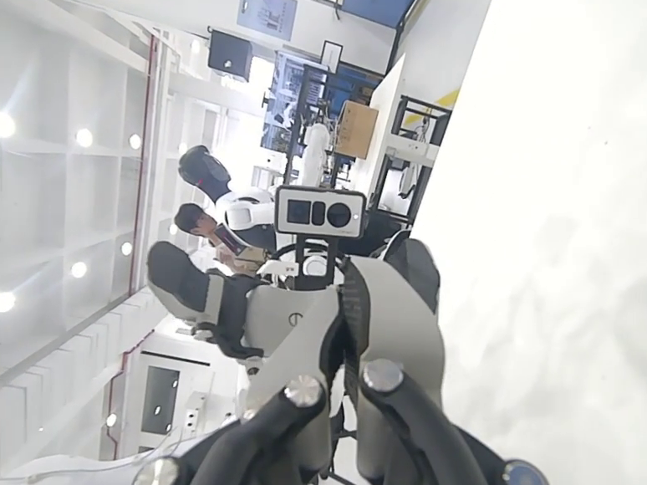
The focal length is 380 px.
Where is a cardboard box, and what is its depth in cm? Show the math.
Pixel: (358, 119)
Edge pixels: (349, 156), (361, 105)
Size in pixels = √((361 − 349)² + (156 − 105)²) = 52 px
Physical size ≈ 23.0 cm
Depth = focal length × physical size / size in pixels = 380 × 23.0 / 52 = 168.1 cm
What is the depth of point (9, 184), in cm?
342.5
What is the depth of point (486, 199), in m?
0.416
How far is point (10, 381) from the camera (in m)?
3.764
